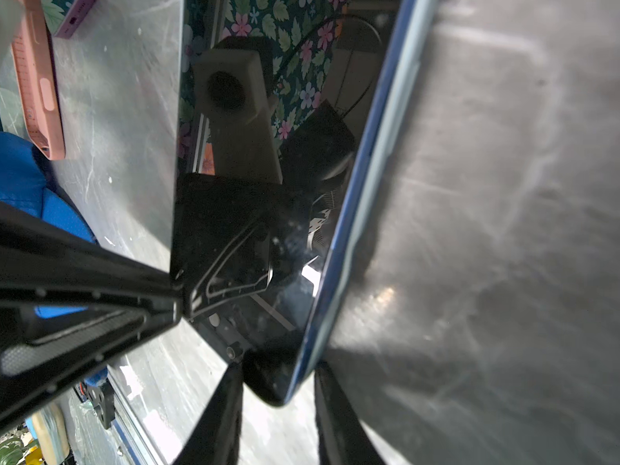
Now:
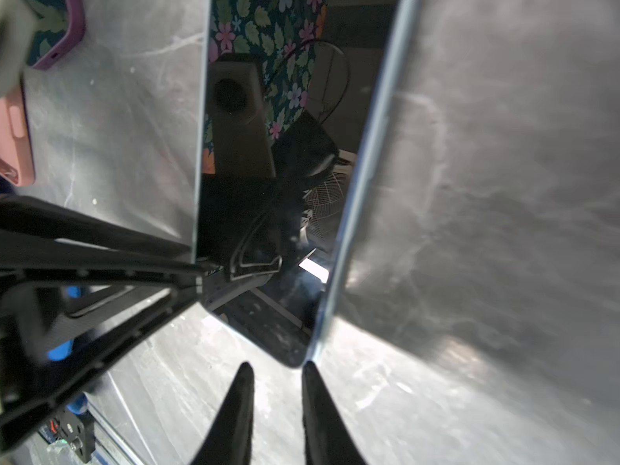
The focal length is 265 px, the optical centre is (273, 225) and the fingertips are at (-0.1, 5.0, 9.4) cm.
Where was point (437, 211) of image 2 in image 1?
[528, 232]
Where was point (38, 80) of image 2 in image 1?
[63, 50]
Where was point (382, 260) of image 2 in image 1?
[426, 293]
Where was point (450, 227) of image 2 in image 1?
[548, 261]
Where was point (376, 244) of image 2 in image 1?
[417, 269]
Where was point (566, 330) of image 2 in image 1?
out of view
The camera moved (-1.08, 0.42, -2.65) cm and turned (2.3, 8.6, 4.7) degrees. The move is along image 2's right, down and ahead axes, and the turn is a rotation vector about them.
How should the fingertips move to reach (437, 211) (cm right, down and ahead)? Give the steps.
Match in image 1: (528, 232)
Lens distortion: small
Corrected for the turn = (528, 232) rotated by (-2.3, -8.6, -4.7) degrees = (461, 224)
Shift in x = 461 - 437 = 24 px
Pixels from centre = 461 - 273 = 188 px
Depth = (focal length · move right - pixels from centre · move ahead) / shift = (265 · (-1.08) - 188 · (-2.65)) / 24 = (-286.2 - (-498.2)) / 24 = 212 / 24 = 8.8 cm
Right of the camera = (x - centre x) · depth / focal length = (437 - 273) · 8.8 / 265 = 5.4 cm
Down from the camera = (y - centre y) · depth / focal length = (211 - 225) · 8.8 / 265 = -0.5 cm
From the fingertips = (right, down, depth) - fingertips = (5.4, -0.5, 8.8) - (-0.1, 5.0, 9.4) = (5.5, -5.5, -0.6) cm
Is that point where the fingertips would close? no
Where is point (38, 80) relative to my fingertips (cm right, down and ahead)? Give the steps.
Match in image 1: (63, 50)
Lens distortion: small
Corrected for the turn = (63, 50) rotated by (-2.3, -8.6, -4.7) degrees = (-20, 62)
Shift in x = -20 - 38 = -58 px
Pixels from centre = -20 - 273 = -293 px
Depth = (focal length · move right - pixels from centre · move ahead) / shift = (265 · (-1.08) - (-293) · (-2.65)) / (-58) = (-286.2 - 776.45) / (-58) = -1062.65 / (-58) = 18.3 cm
Right of the camera ≈ -16.5 cm
Down from the camera ≈ -9.4 cm
From the fingertips = (right, down, depth) - fingertips = (-16.5, -9.4, 18.3) - (-0.1, 5.0, 9.4) = (-16.4, -14.4, 8.9) cm
Is that point where the fingertips would close? no
